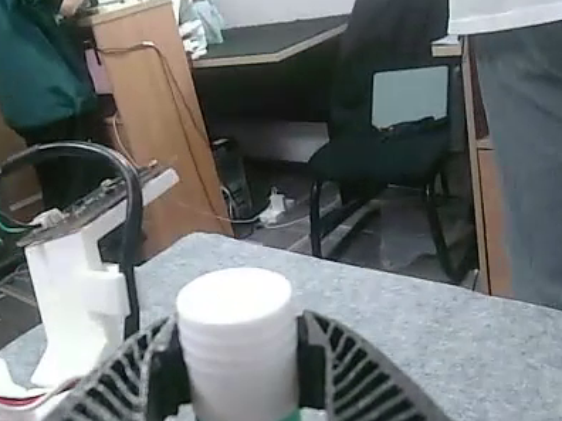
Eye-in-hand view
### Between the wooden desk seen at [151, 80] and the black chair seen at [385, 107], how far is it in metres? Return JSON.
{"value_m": 0.66}

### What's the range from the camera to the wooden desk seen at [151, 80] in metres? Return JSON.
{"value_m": 1.83}

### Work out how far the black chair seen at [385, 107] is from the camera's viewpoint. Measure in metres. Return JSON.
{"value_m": 1.67}

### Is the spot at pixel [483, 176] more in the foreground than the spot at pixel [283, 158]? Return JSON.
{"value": true}

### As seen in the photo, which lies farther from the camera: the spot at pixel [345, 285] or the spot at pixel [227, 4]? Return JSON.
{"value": "spot at pixel [227, 4]"}

